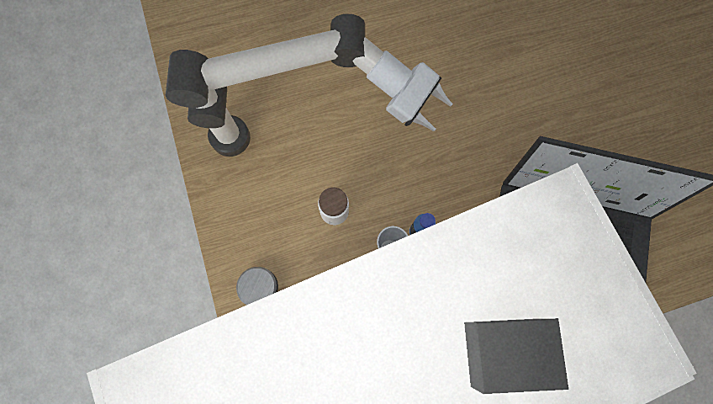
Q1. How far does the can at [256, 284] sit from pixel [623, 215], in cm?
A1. approx. 83.3 centimeters

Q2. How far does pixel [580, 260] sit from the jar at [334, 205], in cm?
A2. approx. 60.4 centimeters

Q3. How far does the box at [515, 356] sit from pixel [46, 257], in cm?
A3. approx. 192.0 centimeters

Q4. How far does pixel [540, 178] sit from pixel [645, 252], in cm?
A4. approx. 29.8 centimeters

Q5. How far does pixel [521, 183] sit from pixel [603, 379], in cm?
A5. approx. 70.0 centimeters

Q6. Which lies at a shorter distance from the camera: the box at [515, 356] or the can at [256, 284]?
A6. the box

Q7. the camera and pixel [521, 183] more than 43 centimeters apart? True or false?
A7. true

